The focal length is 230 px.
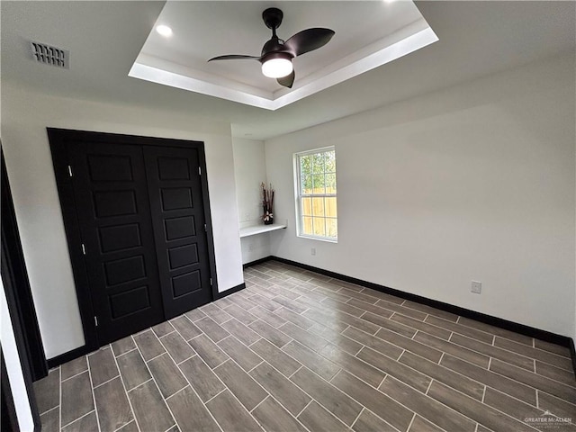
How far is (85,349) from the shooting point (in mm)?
2311

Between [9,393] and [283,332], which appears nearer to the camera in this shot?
[9,393]

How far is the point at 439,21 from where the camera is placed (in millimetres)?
1424

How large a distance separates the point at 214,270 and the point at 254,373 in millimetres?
1591

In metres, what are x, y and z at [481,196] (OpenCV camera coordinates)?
(1.96, -0.20, 2.36)

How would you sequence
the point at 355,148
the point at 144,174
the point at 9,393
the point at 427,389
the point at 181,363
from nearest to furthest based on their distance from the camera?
the point at 9,393, the point at 427,389, the point at 181,363, the point at 144,174, the point at 355,148

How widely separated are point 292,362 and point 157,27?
9.38ft

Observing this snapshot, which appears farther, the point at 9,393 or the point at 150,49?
the point at 150,49

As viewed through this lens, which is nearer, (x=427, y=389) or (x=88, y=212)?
(x=427, y=389)

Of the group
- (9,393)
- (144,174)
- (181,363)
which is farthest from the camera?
(144,174)

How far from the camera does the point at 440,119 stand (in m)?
2.53

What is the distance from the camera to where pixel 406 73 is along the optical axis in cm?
206

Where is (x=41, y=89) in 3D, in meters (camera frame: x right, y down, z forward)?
(-2.08, -1.07, 1.98)

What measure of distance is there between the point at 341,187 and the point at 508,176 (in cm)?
185

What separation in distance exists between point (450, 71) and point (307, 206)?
2681 mm

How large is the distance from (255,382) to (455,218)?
256 centimetres

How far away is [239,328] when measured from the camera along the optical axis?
2609mm

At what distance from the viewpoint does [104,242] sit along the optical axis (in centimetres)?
239

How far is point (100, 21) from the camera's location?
4.22 feet

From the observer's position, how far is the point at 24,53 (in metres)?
1.50

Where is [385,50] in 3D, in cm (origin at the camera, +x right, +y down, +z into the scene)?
(79, -133, 188)

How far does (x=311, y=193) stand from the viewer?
414 cm

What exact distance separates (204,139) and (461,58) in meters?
2.76
